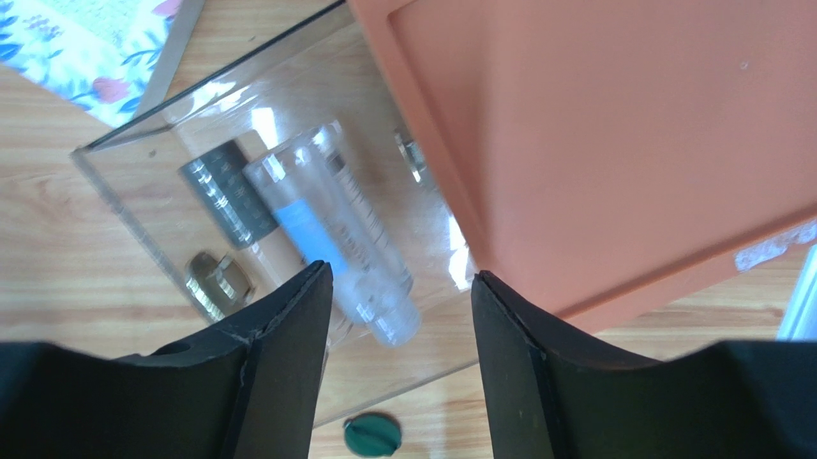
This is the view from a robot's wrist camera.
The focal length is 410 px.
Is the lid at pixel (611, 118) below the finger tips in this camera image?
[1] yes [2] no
2
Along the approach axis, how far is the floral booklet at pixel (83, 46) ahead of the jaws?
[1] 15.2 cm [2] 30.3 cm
1
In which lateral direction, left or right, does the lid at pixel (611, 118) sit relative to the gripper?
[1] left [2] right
2
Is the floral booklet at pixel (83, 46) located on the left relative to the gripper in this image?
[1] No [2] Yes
2
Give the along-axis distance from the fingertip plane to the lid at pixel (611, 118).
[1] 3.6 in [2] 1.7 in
2
